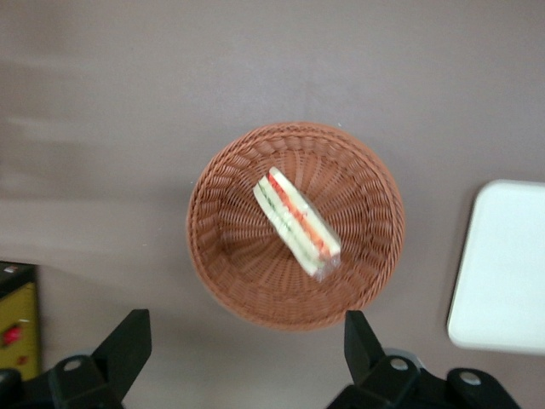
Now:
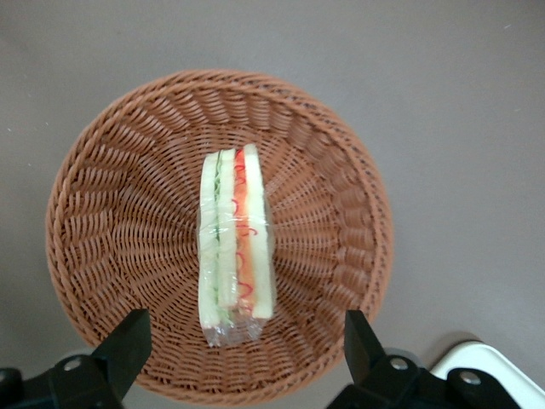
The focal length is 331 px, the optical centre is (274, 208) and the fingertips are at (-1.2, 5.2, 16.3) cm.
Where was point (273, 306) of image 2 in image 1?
[340, 244]
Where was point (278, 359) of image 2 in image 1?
[367, 272]
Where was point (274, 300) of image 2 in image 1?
[339, 241]
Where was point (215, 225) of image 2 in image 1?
[283, 223]
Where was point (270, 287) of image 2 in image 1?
[331, 236]
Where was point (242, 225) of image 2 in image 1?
[297, 214]
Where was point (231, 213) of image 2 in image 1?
[287, 212]
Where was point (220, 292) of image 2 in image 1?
[308, 254]
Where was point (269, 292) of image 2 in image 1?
[332, 239]
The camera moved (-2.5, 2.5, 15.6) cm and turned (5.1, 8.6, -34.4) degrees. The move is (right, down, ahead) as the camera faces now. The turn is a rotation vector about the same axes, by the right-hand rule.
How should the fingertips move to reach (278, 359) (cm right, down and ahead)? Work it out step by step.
Same point in image 1: (367, 272)
Lens distortion: small
Without the rotation = (367, 272) rotated by (-5.1, -8.6, 34.4) degrees = (259, 327)
Disparity in y = 327 - 359 = -32 px
Pixels from centre = 327 - 208 = 119 px
Depth = (focal length × move down - pixels from centre × move ahead) / disparity = (331 × 2.5 - 119 × 15.6) / (-32) = (827.5 - 1856.4) / (-32) = -1028.9 / (-32) = 32.2 cm
Right of the camera = (x - centre x) × depth / focal length = (278 - 274) × 32.2 / 331 = 0.4 cm
Down from the camera = (y - centre y) × depth / focal length = (359 - 208) × 32.2 / 331 = 14.7 cm
From the fingertips = (right, down, depth) - fingertips = (0.4, 14.7, 32.2) - (-1.2, 5.2, 16.3) = (1.6, 9.5, 15.9) cm
Between the fingers? no
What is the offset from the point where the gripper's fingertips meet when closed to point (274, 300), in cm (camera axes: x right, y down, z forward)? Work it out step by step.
Same point in image 1: (339, 241)
Lens distortion: small
Without the rotation = (339, 241) rotated by (-5.1, -8.6, 34.4) degrees = (253, 286)
Disparity in x = 253 - 274 = -21 px
Pixels from centre = 253 - 274 = -21 px
Depth = (focal length × move right - pixels from centre × move ahead) / disparity = (331 × (-2.5) - (-21) × 15.6) / (-21) = (-827.5 - (-327.6)) / (-21) = -499.9 / (-21) = 23.8 cm
Right of the camera = (x - centre x) × depth / focal length = (274 - 274) × 23.8 / 331 = 0.0 cm
Down from the camera = (y - centre y) × depth / focal length = (300 - 208) × 23.8 / 331 = 6.6 cm
From the fingertips = (right, down, depth) - fingertips = (0.0, 6.6, 23.8) - (-1.2, 5.2, 16.3) = (1.2, 1.4, 7.5) cm
Between the fingers? no
